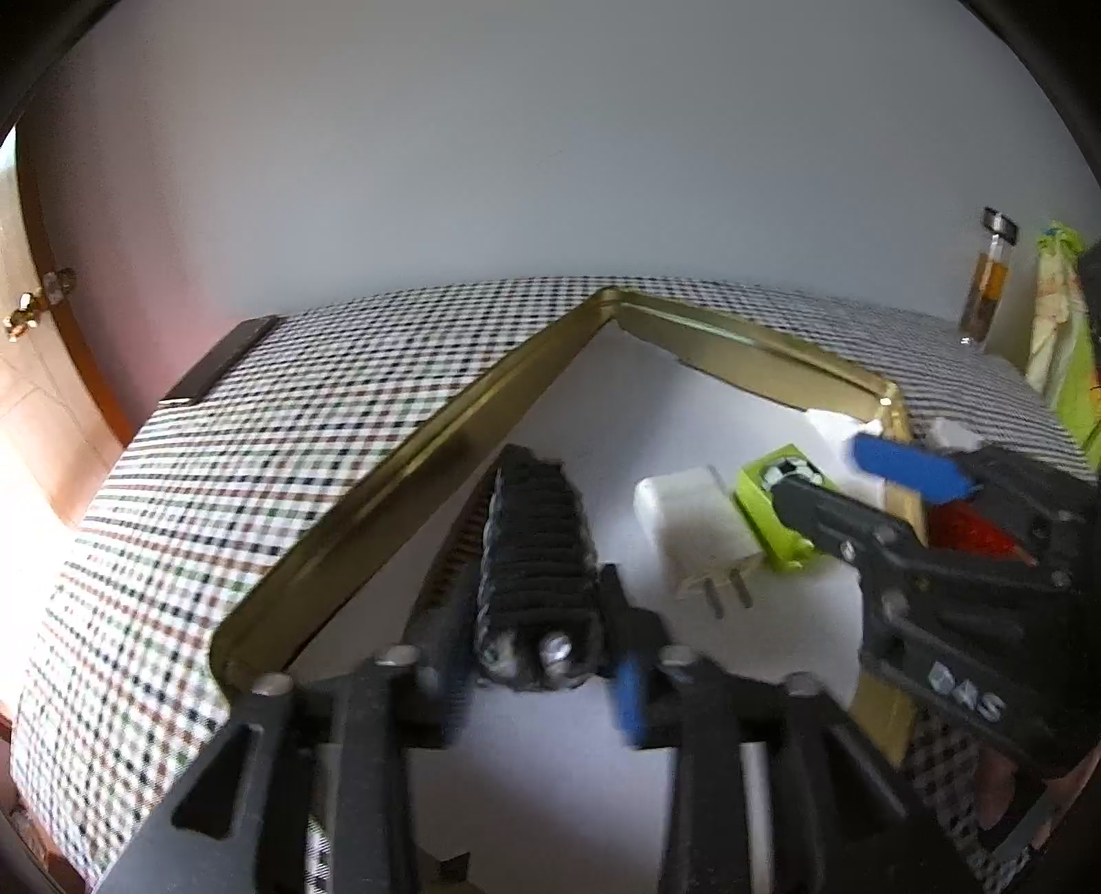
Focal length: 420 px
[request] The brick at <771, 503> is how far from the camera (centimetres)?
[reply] Depth: 13.3 cm.
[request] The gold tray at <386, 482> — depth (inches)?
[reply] Its depth is about 5.8 in.
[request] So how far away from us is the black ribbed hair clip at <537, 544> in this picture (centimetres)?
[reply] About 9.7 cm.
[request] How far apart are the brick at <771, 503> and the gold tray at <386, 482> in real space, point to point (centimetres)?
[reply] Looks like 14.0 cm.
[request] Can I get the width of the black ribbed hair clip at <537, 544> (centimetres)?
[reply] The black ribbed hair clip at <537, 544>: about 2.6 cm.
